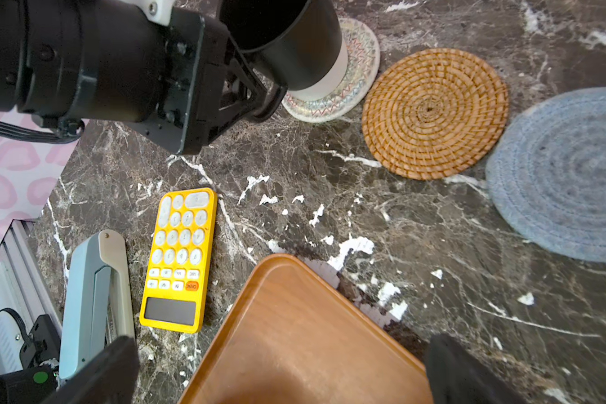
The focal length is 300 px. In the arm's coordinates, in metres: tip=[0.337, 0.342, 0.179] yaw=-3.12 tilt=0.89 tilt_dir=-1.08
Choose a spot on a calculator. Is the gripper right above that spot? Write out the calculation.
Calculator: at (179, 264)
Where the gripper would land: (382, 306)
Gap right in the image: about -0.203 m
Gap up in the image: about 0.035 m
Image right, in the arm's axes = (cos(yaw), sin(yaw)) = (cos(-3.12), sin(-3.12)) = (-1.000, -0.022)
Image up, in the arm's axes = (-sin(yaw), cos(yaw)) = (0.022, -1.000)
Move = gap right * image right + gap up * image up = -0.203 * (-1.000, -0.022) + 0.035 * (0.022, -1.000) = (0.204, -0.031) m
Goal = tip + move = (0.337, 0.342) + (0.204, -0.031) = (0.541, 0.311) m
Distance to move = sqrt(0.204^2 + (-0.031)^2) = 0.206 m
Lined up (within 0.02 m)? 0.206 >= 0.02, so no
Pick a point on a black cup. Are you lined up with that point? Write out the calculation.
Black cup: at (280, 52)
Where the gripper would land: (382, 306)
Gap right in the image: about -0.034 m
Gap up in the image: about 0.166 m
Image right, in the arm's axes = (cos(yaw), sin(yaw)) = (cos(-3.12), sin(-3.12)) = (-1.000, -0.022)
Image up, in the arm's axes = (-sin(yaw), cos(yaw)) = (0.022, -1.000)
Move = gap right * image right + gap up * image up = -0.034 * (-1.000, -0.022) + 0.166 * (0.022, -1.000) = (0.038, -0.165) m
Goal = tip + move = (0.337, 0.342) + (0.038, -0.165) = (0.375, 0.177) m
Distance to move = sqrt(0.038^2 + (-0.165)^2) = 0.169 m
Lined up (within 0.02 m)? 0.169 >= 0.02, so no
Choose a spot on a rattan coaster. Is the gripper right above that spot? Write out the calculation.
Rattan coaster: at (436, 101)
Where the gripper would land: (382, 306)
Gap right in the image: about 0.060 m
Gap up in the image: about 0.149 m
Image right, in the arm's axes = (cos(yaw), sin(yaw)) = (cos(-3.12), sin(-3.12)) = (-1.000, -0.022)
Image up, in the arm's axes = (-sin(yaw), cos(yaw)) = (0.022, -1.000)
Move = gap right * image right + gap up * image up = 0.060 * (-1.000, -0.022) + 0.149 * (0.022, -1.000) = (-0.057, -0.150) m
Goal = tip + move = (0.337, 0.342) + (-0.057, -0.150) = (0.280, 0.192) m
Distance to move = sqrt((-0.057)^2 + (-0.150)^2) = 0.160 m
Lined up (within 0.02 m)? 0.160 >= 0.02, so no
